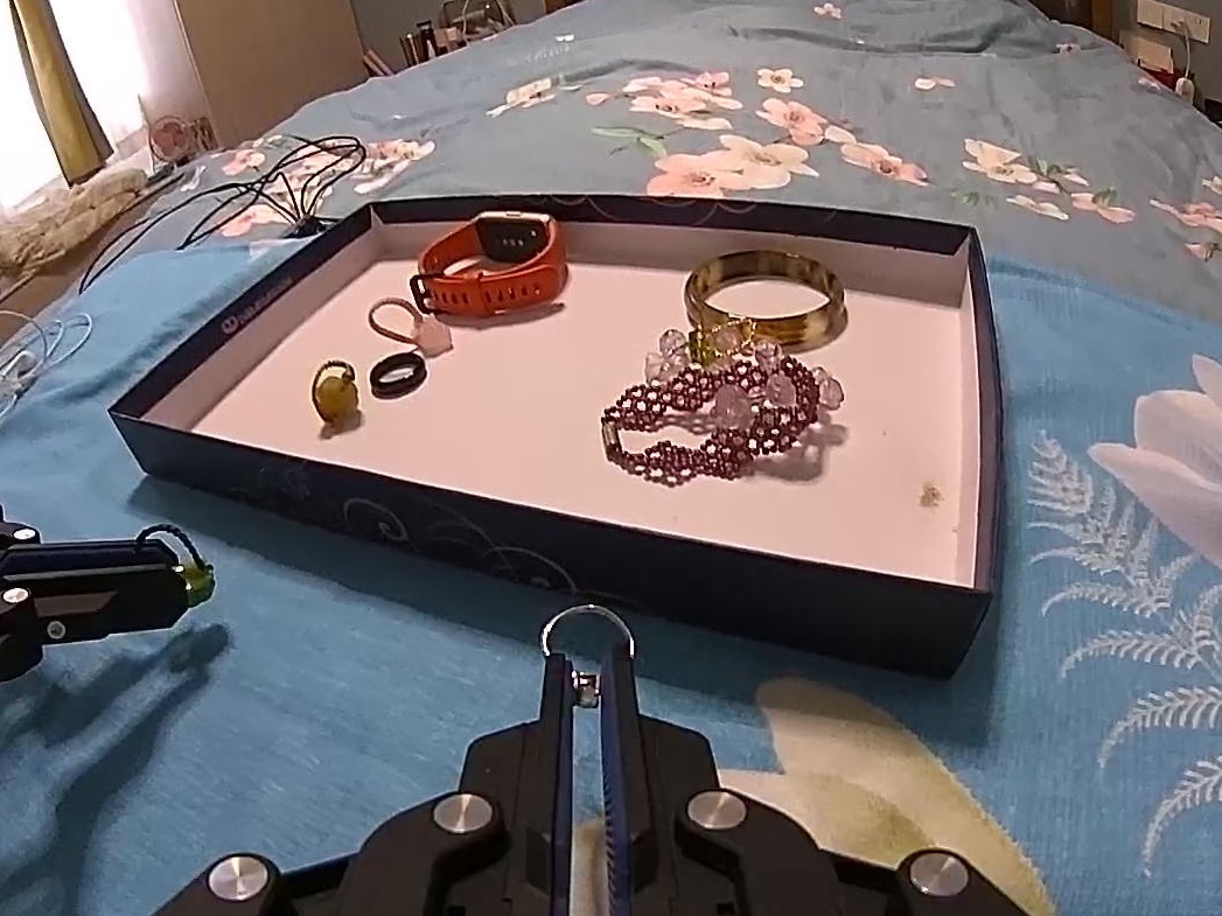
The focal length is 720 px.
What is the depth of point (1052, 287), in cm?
24.1
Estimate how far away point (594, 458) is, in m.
0.217
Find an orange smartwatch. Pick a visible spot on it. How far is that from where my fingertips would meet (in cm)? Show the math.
Where the fingertips would meet: pixel (586, 696), depth ≈ 12.9 cm
Orange smartwatch: pixel (521, 272), depth ≈ 28.0 cm
Forward = object depth − fingertip depth = 28.0 − 12.9 = 15.1 cm
Right of the fingertips ≈ -2.5 cm
Down from the fingertips ≈ -12.8 cm
Straight-line distance = √(forward² + right² + down²) = √(15.1² + (-2.5)² + (-12.8)²) = 20.0 cm
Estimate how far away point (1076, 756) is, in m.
0.123
